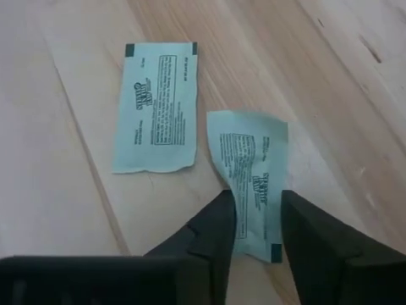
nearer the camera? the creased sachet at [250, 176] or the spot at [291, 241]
spot at [291, 241]

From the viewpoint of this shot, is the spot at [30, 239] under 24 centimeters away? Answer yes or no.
yes

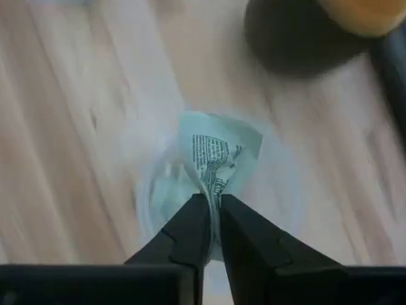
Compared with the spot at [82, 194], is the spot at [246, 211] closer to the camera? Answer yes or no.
yes

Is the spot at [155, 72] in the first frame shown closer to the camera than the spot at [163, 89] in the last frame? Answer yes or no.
yes

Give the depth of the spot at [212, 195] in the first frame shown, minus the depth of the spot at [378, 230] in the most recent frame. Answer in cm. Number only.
-21.0

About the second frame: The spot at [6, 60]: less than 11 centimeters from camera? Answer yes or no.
no

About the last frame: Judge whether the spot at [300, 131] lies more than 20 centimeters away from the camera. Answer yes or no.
yes

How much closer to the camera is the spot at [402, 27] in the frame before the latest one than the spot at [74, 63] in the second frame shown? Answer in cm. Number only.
11.6

